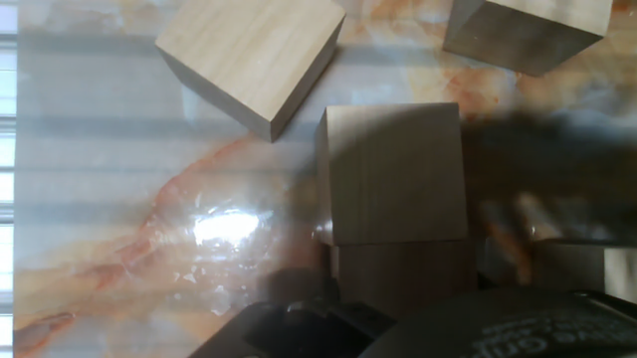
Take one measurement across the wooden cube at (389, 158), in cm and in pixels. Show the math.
True span ≈ 5.9 cm
Edge pixels: (387, 106), (394, 242)
Span in the image = √((394 - 387)² + (242 - 106)²) = 136 px
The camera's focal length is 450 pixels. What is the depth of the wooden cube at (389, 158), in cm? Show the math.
Depth = focal length · true span / span in the image = 450 · 5.9 / 136 = 19.5 cm
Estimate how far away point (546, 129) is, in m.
0.264
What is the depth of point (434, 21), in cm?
26.4
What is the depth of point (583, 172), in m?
0.264
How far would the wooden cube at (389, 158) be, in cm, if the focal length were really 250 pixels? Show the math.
Depth = focal length · true span / span in the image = 250 · 5.9 / 136 = 10.8 cm
